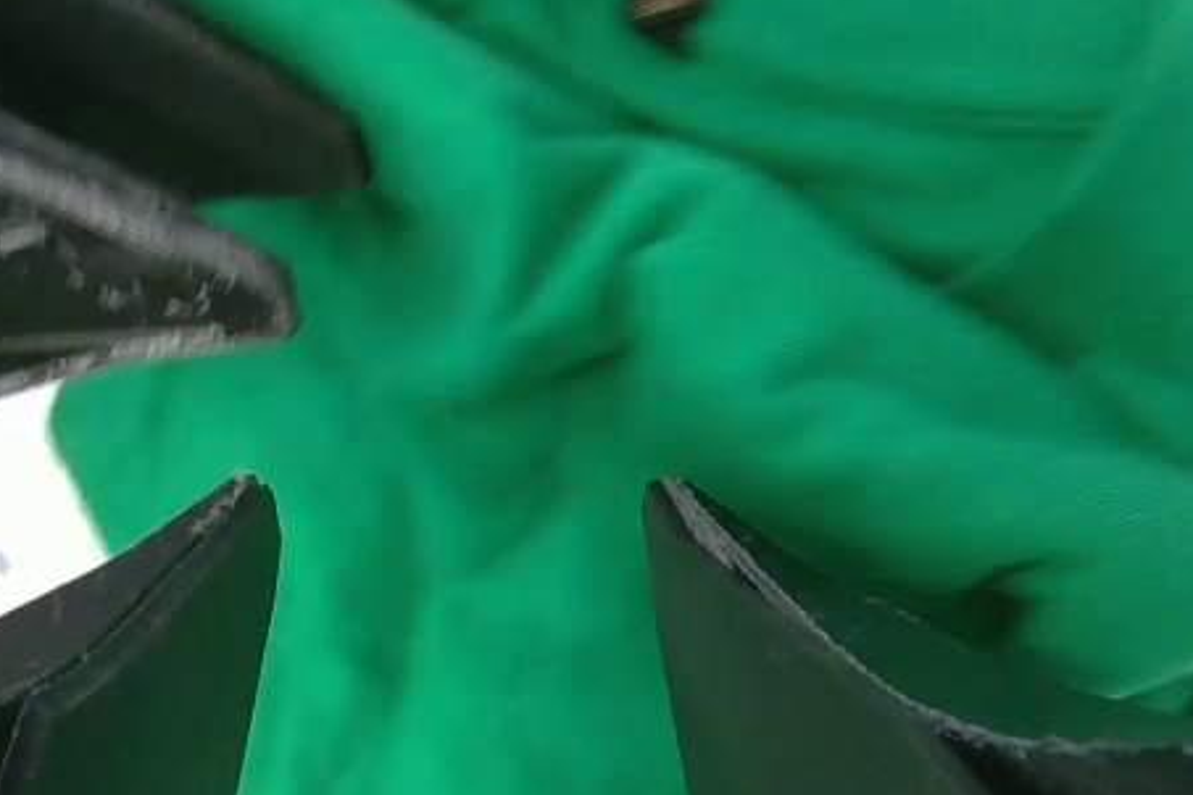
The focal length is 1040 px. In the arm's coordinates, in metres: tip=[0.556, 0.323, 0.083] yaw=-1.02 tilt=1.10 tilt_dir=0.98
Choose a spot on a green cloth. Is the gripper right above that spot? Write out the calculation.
Green cloth: at (1028, 451)
Where the gripper would land: (593, 489)
Offset right in the image ≈ 0.072 m
Offset up in the image ≈ 0.008 m
Image right, in the arm's axes = (cos(yaw), sin(yaw)) = (cos(-1.02), sin(-1.02)) = (0.523, -0.852)
Image up, in the arm's axes = (-sin(yaw), cos(yaw)) = (0.852, 0.523)
Move = offset right * image right + offset up * image up = 0.072 * (0.523, -0.852) + 0.008 * (0.852, 0.523) = (0.044, -0.057) m
New position = tip + move = (0.556, 0.323) + (0.044, -0.057) = (0.600, 0.266) m
Length of the move = sqrt(0.044^2 + (-0.057)^2) = 0.072 m
Lined up (within 0.02 m)? 0.072 >= 0.02, so no
